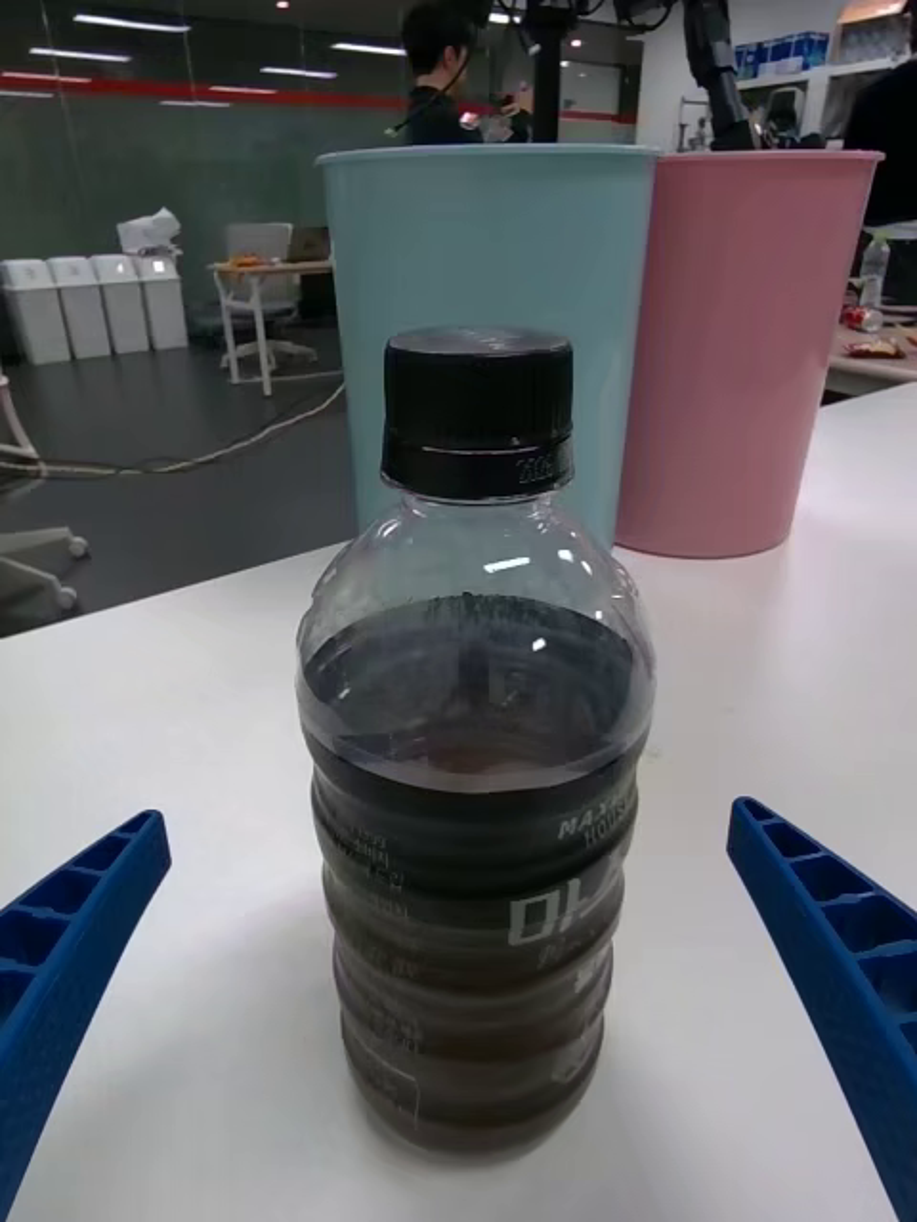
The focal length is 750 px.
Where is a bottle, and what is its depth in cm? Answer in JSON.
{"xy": [476, 711], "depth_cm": 11.7}
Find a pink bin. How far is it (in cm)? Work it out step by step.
Position in the image: (744, 287)
Edge pixels: (723, 557), (769, 153)
Apparent size = √((769 - 723)² + (557 - 153)²) = 407 px
Actual size ≈ 22.0 cm
Depth = focal length × actual size / apparent size = 750 × 22.0 / 407 = 40.5 cm
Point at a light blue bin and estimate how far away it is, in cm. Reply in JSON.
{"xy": [568, 239], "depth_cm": 31.1}
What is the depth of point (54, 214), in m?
5.555
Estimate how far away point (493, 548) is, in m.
0.118
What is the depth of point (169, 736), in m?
0.324
